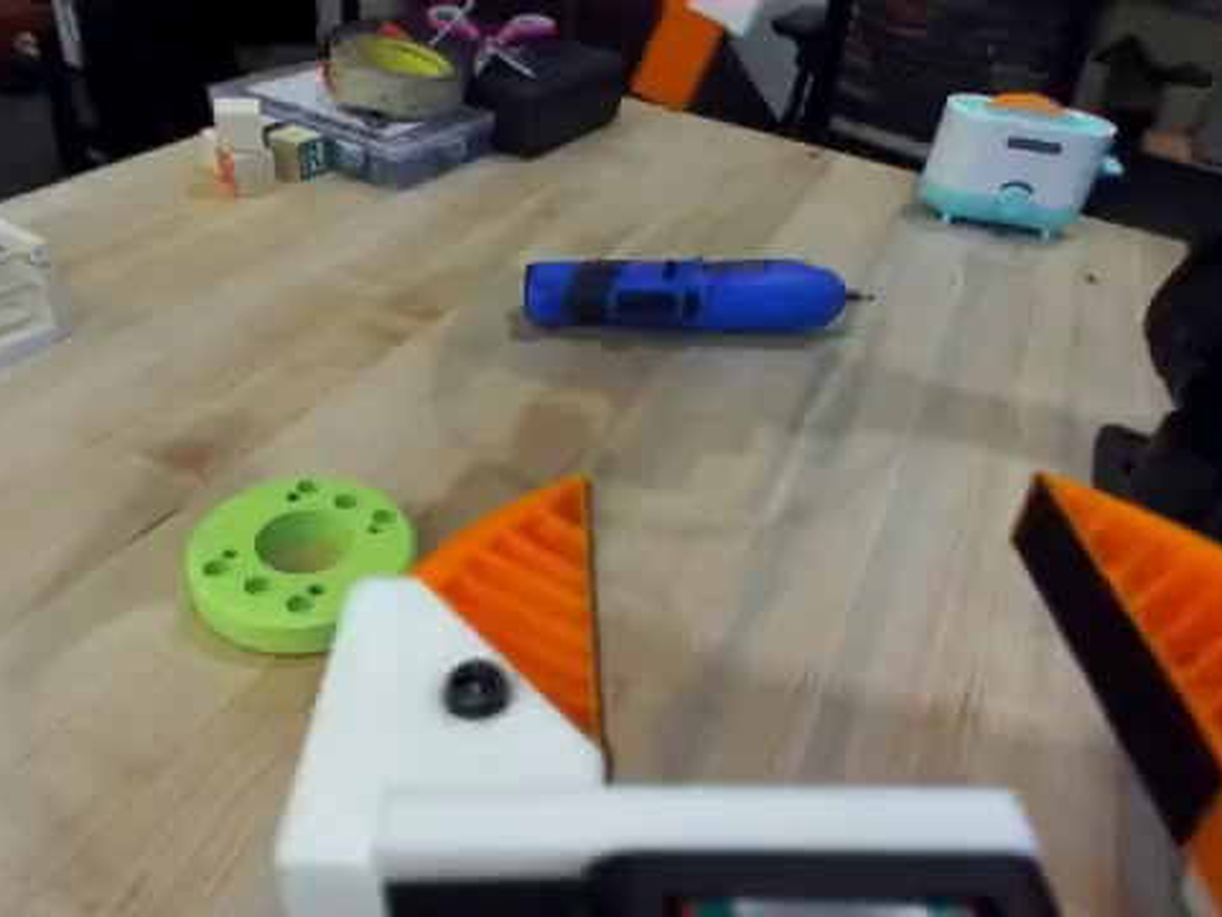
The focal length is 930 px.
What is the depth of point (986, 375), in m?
0.59
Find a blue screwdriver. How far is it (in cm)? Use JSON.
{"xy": [762, 296], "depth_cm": 56.1}
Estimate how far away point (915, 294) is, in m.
0.67
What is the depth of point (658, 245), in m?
0.68
